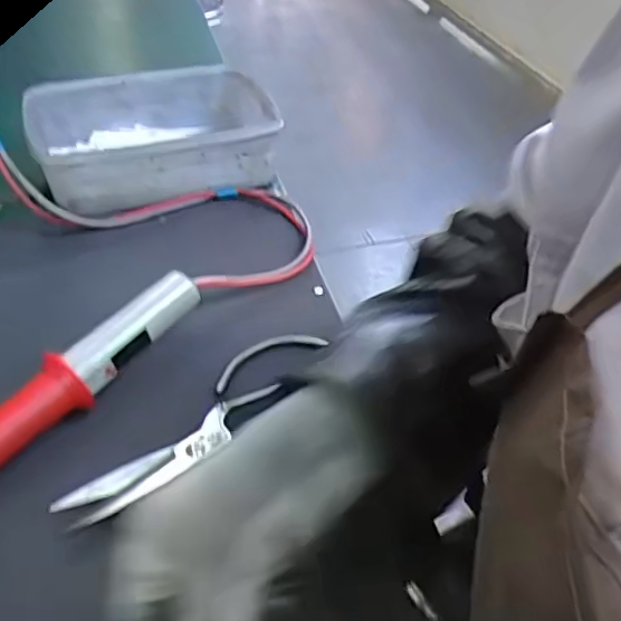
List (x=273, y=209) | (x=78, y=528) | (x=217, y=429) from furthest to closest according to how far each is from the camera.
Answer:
(x=273, y=209), (x=217, y=429), (x=78, y=528)

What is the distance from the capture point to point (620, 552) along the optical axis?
174mm

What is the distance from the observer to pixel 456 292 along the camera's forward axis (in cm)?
31.6

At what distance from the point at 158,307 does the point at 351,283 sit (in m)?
1.199

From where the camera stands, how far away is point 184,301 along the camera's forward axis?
1.466ft

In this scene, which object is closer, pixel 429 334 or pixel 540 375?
pixel 540 375

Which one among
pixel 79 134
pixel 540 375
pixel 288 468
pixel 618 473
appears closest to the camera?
pixel 618 473

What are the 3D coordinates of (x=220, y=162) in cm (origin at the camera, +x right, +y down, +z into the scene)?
(-8.2, -13.5, 58.0)

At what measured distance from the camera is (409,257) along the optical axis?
67.31 inches

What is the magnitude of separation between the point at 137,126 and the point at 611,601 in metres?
0.620

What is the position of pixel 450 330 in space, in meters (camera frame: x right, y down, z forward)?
(0.068, 0.009, 0.307)

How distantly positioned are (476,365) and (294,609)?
140 millimetres

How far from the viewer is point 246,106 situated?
68.9 centimetres

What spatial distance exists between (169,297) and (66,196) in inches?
7.34

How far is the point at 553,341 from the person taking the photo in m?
0.205

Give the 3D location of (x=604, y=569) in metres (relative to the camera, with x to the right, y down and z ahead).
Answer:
(0.083, 0.073, 0.180)

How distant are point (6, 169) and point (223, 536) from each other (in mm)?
421

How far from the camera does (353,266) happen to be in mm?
1631

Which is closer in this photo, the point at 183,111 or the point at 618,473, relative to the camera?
the point at 618,473

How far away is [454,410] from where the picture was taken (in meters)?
0.310

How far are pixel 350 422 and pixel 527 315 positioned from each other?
9.2cm

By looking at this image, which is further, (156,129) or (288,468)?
(156,129)

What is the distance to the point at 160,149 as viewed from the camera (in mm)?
549
